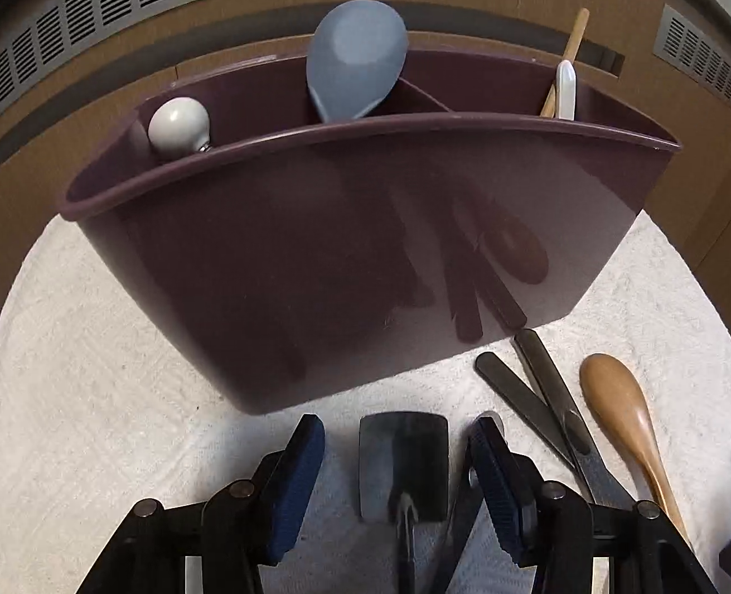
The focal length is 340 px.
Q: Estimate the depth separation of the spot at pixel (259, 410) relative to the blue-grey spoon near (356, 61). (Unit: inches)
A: 1.2 inches
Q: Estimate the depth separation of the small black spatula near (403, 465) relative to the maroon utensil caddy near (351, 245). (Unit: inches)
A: 1.3 inches
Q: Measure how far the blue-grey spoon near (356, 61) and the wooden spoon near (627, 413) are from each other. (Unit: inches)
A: 6.7 inches
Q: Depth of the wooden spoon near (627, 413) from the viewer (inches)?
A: 4.3 inches
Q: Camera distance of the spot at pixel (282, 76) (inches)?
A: 3.9 inches
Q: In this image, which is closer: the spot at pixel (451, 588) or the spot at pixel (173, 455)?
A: the spot at pixel (451, 588)
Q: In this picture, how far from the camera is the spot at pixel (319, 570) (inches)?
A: 3.5 inches
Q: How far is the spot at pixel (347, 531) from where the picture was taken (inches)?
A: 3.9 inches
